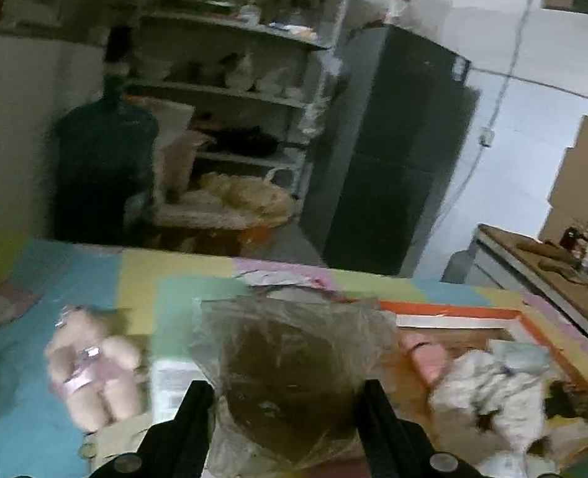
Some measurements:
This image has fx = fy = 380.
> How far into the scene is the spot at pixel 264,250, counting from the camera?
107.9 cm
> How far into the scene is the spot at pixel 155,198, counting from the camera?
123.6 cm
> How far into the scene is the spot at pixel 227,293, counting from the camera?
26.3 cm
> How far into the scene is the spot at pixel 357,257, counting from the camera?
225.5 cm
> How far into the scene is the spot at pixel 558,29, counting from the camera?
142.0 cm
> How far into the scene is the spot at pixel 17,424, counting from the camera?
17.8 cm
